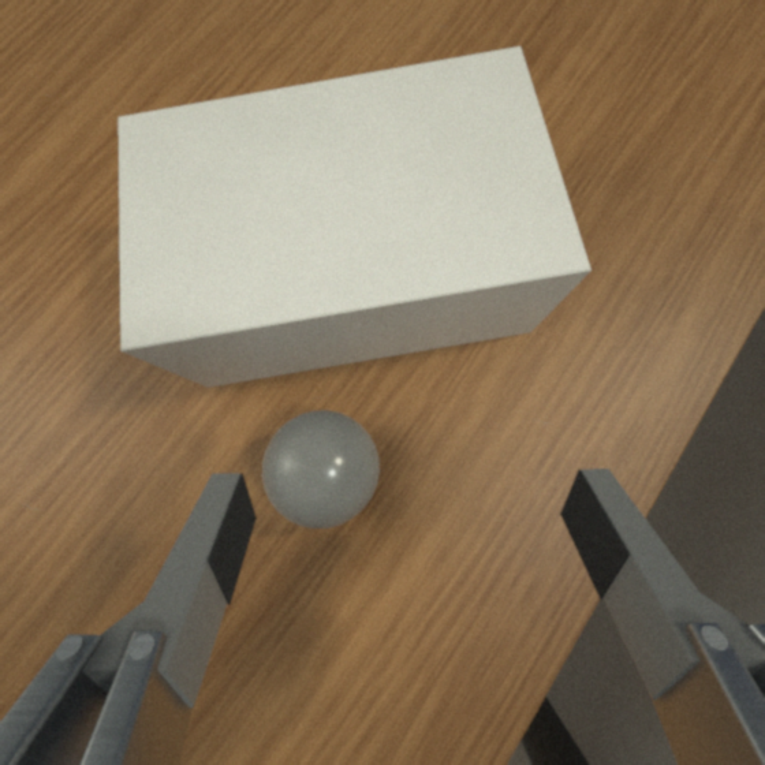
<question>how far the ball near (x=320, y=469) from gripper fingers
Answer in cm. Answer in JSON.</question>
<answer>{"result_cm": 7.1}</answer>
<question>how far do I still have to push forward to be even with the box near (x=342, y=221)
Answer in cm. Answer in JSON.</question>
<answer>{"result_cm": 12.1}</answer>
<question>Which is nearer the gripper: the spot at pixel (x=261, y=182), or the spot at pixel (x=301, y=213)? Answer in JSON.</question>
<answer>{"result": "spot at pixel (x=301, y=213)"}</answer>
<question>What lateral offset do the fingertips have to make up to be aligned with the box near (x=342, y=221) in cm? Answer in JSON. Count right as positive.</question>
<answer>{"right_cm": -2.8}</answer>
